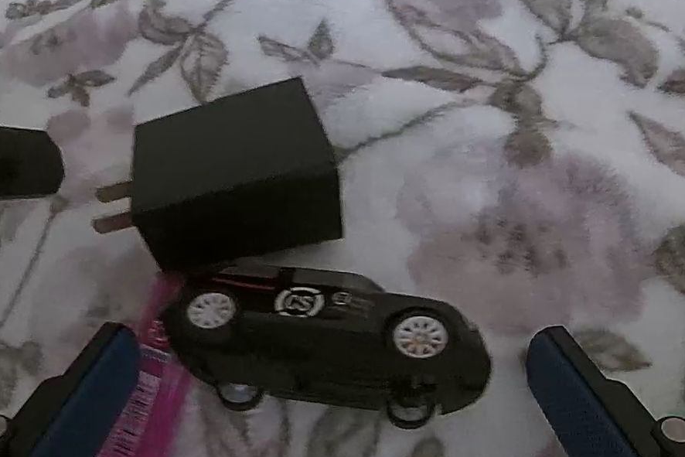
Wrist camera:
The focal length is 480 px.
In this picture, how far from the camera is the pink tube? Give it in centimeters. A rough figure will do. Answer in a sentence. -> From where the picture was taken, the pink tube is about 11 cm away.
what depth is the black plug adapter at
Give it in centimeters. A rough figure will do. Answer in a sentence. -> The black plug adapter has a depth from the camera of 11 cm.
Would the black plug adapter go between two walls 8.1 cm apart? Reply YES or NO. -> YES
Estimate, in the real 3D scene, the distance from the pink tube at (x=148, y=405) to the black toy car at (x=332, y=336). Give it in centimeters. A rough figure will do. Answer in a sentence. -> The real-world distance between the pink tube and the black toy car is approximately 5 cm.
